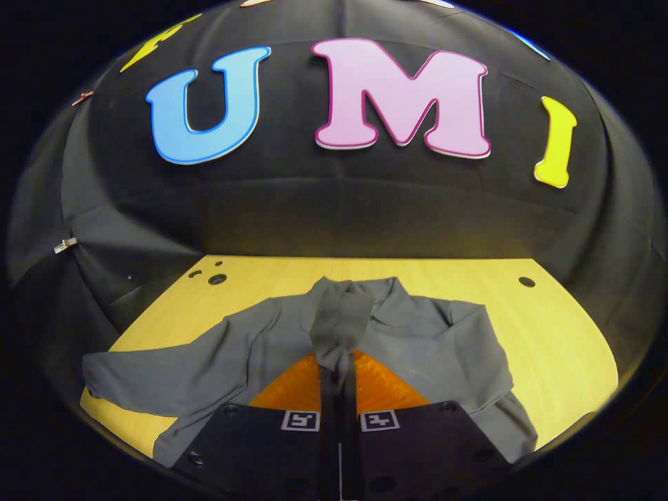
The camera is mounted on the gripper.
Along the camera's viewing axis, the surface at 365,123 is 0.341 metres out.
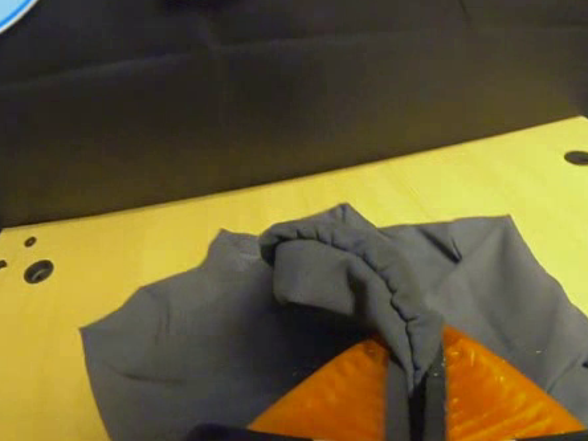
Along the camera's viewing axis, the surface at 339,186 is 0.585 metres out.
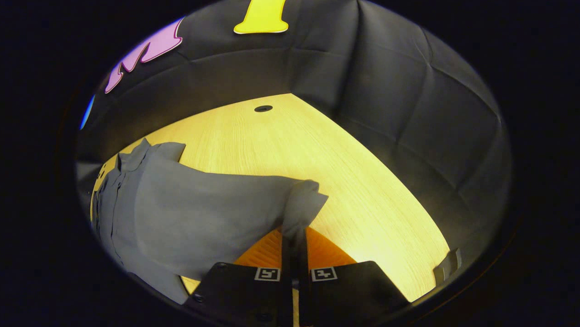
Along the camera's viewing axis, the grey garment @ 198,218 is 0.146 metres out.
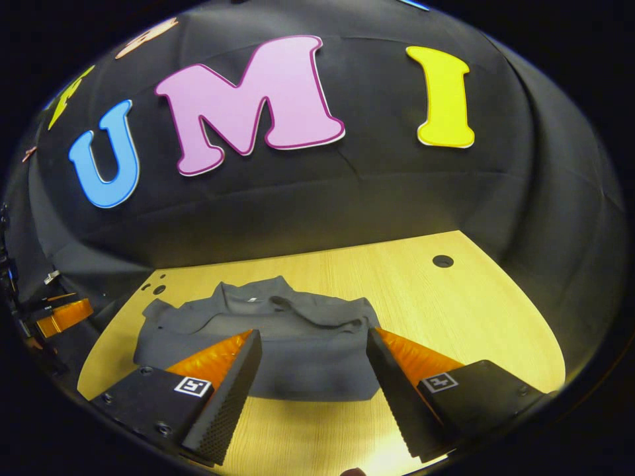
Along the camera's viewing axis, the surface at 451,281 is 0.376 metres out.
